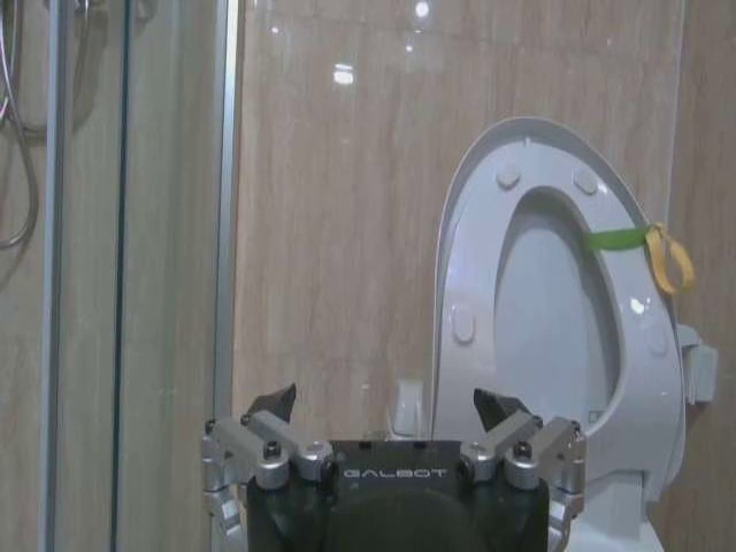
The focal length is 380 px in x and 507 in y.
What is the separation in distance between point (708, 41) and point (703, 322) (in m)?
0.515

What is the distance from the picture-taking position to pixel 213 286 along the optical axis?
835 mm

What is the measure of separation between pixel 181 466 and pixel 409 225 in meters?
0.635

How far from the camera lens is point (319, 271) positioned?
879 mm

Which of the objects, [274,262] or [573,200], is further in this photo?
[274,262]

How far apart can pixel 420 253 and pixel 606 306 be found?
0.398 meters

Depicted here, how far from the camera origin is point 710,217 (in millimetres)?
875

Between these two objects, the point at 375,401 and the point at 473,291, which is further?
the point at 375,401

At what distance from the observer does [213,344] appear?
845mm

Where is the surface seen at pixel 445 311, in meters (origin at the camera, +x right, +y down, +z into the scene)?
(0.111, 0.034, 0.548)

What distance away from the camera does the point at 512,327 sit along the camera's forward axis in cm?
62.7

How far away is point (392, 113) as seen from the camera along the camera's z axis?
0.901 metres

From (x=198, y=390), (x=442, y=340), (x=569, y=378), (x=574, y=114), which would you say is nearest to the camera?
(x=442, y=340)

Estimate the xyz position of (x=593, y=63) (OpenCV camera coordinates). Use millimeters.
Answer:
(572, -412, 944)

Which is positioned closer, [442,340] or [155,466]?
[442,340]

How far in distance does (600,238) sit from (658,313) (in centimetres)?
11.5

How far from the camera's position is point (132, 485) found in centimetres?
62.8

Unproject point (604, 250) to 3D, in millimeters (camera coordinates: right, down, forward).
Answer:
(378, -36, 597)

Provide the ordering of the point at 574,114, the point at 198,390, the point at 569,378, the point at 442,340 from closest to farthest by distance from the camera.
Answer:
the point at 442,340, the point at 569,378, the point at 198,390, the point at 574,114

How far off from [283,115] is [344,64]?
0.171 m

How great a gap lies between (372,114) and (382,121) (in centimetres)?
2.8

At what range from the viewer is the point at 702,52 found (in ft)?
3.040

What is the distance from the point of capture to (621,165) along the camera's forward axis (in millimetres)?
940
